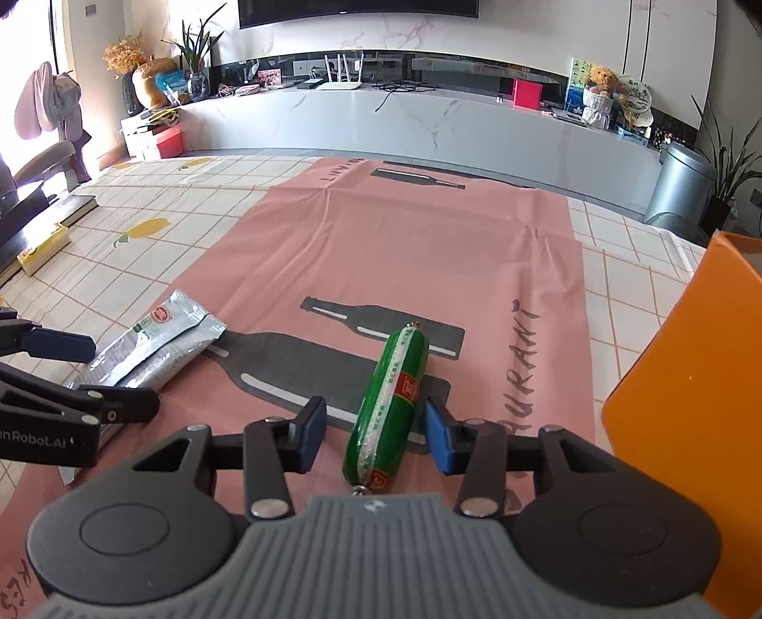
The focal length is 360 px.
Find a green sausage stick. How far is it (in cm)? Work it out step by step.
Pixel: (388, 410)
Edges: (363, 397), (414, 414)
Apparent size = sqrt((414 - 363)**2 + (414 - 397)**2) = 54 px
True size ~ 2.1 cm
Depth = focal length * true size / apparent size = 360 * 2.1 / 54 = 14.0 cm
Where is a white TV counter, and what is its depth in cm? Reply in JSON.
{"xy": [429, 124], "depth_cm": 135.5}
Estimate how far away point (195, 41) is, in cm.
137.6
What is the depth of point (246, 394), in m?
0.175
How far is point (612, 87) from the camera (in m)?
1.054
